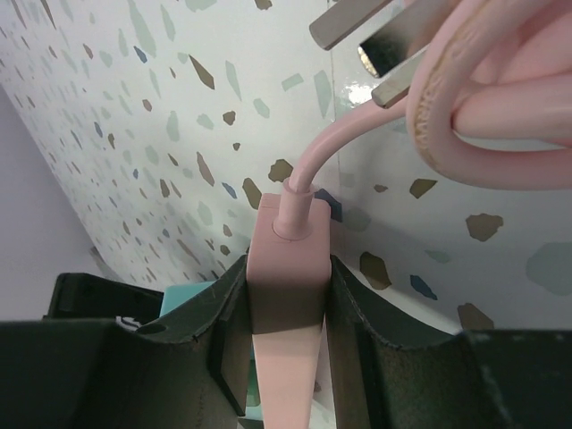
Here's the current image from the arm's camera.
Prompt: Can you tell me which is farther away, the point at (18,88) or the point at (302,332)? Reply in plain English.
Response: In terms of distance to the camera, between the point at (18,88) and the point at (302,332) the larger belongs to the point at (18,88).

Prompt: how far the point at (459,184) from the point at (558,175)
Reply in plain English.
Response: A string stretched from the point at (459,184) to the point at (558,175) would measure 3.4cm.

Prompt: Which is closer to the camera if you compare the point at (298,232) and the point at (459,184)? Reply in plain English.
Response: Looking at the point at (298,232) and the point at (459,184), what sits nearer the lens is the point at (459,184).

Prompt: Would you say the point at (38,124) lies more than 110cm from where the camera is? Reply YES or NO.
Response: NO.

